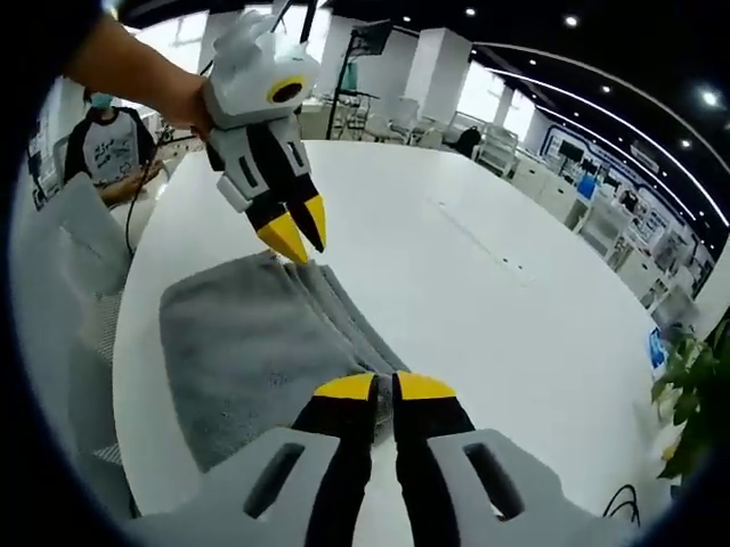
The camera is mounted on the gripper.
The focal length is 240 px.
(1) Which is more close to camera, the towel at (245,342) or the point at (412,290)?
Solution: the towel at (245,342)
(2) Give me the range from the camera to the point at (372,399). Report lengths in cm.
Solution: about 8.8 centimetres
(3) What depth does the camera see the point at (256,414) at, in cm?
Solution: about 12.5 centimetres
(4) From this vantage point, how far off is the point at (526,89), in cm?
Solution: about 427.2 centimetres
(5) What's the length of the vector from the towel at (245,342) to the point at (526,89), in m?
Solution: about 7.582 metres
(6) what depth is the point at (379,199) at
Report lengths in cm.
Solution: about 46.2 centimetres
